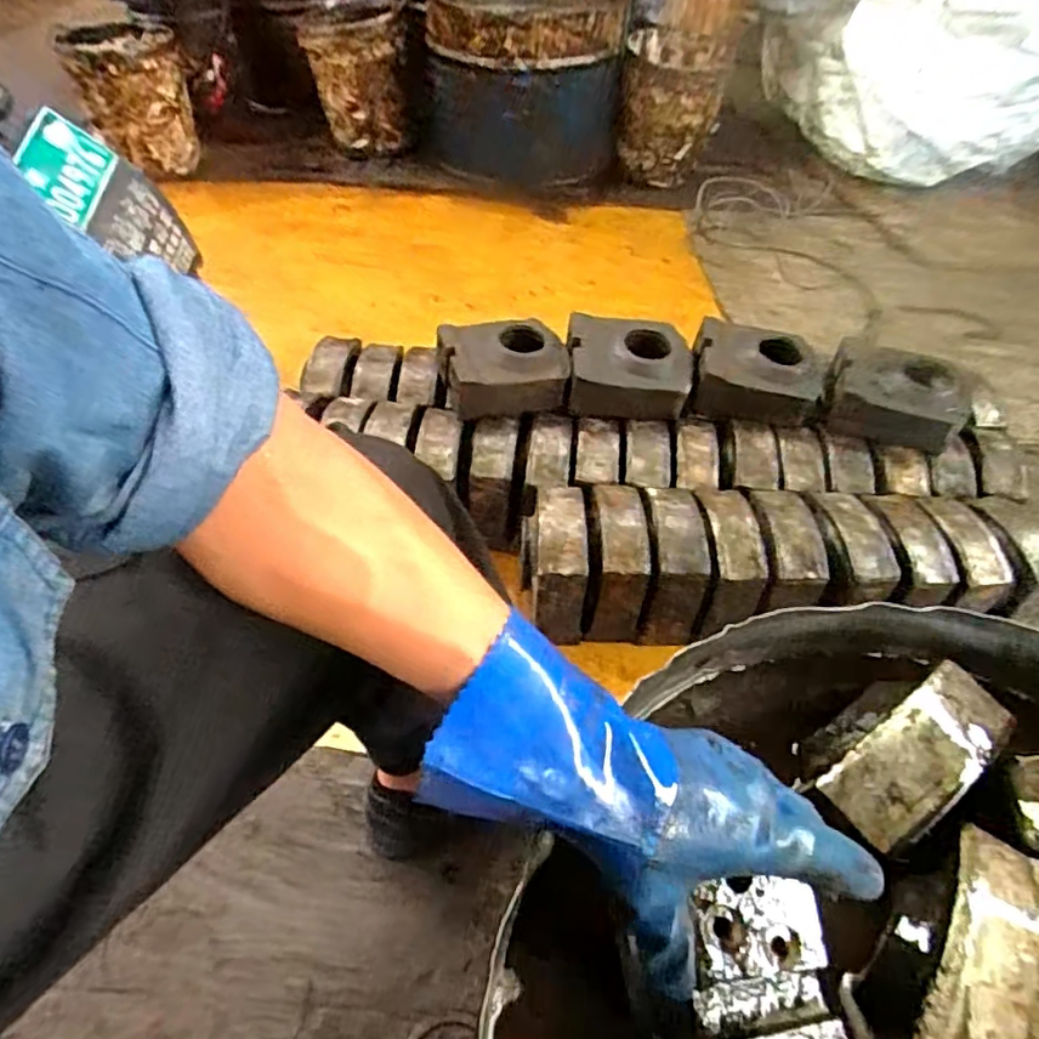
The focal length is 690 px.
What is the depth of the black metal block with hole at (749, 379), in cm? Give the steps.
Opposite edges: (694, 370), (825, 370)
Actual size ≈ 20.2 cm
Size in pixels = 825 − 694 = 131 px
Depth = focal length × actual size ÷ size in pixels = 690 × 20.2 ÷ 131 = 106.4 cm
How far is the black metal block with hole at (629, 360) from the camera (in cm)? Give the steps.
Opposite edges: (571, 367), (692, 367)
Actual size ≈ 18.8 cm
Size in pixels = 692 − 571 = 121 px
Depth = focal length × actual size ÷ size in pixels = 690 × 18.8 ÷ 121 = 107.2 cm
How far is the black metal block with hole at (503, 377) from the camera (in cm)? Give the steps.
Opposite edges: (442, 370), (570, 371)
Actual size ≈ 20.0 cm
Size in pixels = √((570 − 442)² + (371 − 370)²) = 128 px
Depth = focal length × actual size ÷ size in pixels = 690 × 20.0 ÷ 128 = 107.8 cm
